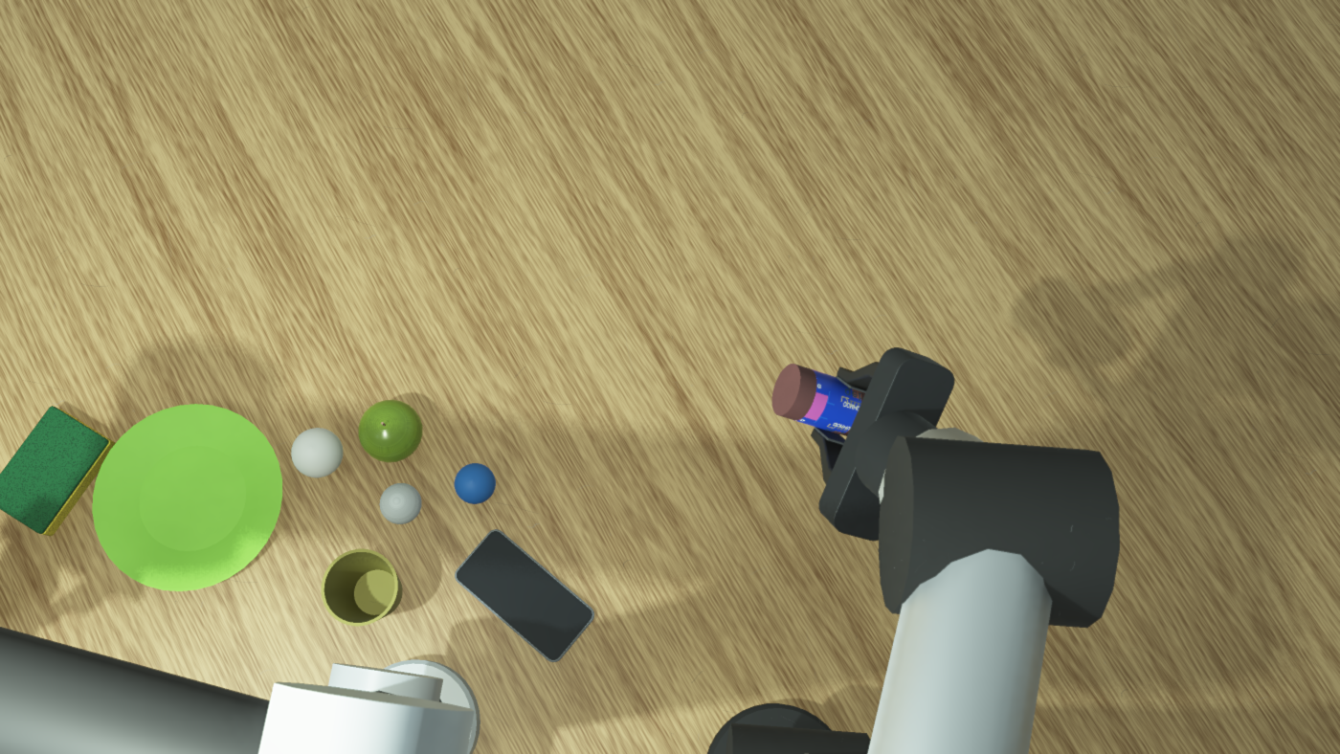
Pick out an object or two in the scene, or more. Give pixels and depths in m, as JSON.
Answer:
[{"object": "sponge", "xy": [52, 471], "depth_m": 1.248}, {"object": "bottle", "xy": [815, 399], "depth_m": 0.925}]

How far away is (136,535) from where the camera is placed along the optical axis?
4.107 ft

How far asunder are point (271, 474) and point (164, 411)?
13.5 cm

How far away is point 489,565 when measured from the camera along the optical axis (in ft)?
4.102

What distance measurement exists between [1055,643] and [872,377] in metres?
0.531

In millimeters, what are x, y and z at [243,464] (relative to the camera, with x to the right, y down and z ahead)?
(-451, 93, 1273)

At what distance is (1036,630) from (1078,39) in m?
0.957

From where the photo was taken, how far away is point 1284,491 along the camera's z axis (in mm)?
1291

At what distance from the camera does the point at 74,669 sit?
61.5cm

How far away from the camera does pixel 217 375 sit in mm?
1303

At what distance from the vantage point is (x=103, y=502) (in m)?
1.252

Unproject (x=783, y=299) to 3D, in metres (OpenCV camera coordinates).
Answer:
(0.126, -0.086, 1.334)

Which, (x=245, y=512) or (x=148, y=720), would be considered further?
(x=245, y=512)

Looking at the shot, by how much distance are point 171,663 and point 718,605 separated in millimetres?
563

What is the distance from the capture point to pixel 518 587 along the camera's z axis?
124.5 centimetres

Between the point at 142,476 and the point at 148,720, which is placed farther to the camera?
the point at 142,476

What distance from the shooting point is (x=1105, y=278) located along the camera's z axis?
1.346 m

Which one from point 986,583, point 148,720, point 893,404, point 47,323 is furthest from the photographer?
point 47,323
